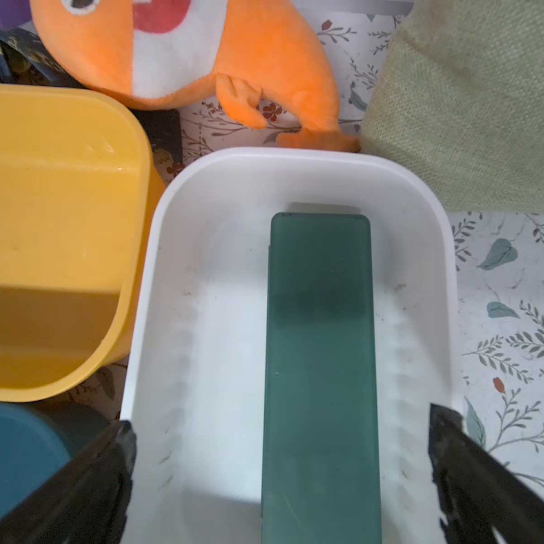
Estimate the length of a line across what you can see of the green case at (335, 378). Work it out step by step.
Physical size ≈ 6.5 cm
Edge pixels: (265, 378), (376, 378)
Size in pixels = 376 - 265 = 111 px
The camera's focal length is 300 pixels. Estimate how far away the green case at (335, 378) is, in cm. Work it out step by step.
Distance from the camera = focal length · physical size / size in pixels = 300 · 6.5 / 111 = 17.6 cm
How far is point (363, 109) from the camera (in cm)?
25.5
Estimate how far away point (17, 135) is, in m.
0.217
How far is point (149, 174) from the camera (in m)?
0.174
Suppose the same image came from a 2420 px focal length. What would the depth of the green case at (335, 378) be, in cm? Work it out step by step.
Distance from the camera = focal length · physical size / size in pixels = 2420 · 6.5 / 111 = 141.7 cm
